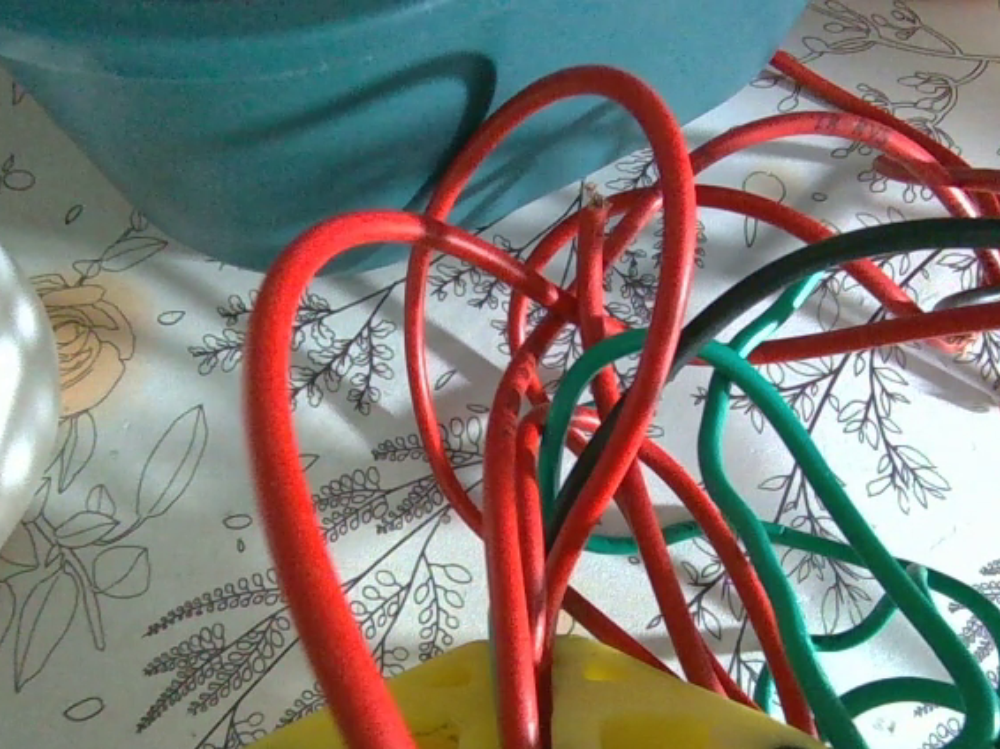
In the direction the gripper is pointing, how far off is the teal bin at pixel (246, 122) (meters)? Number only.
0.016
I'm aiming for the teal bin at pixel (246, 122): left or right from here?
left
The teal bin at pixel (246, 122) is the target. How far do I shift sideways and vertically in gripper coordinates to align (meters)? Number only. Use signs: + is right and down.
-0.033, -0.069
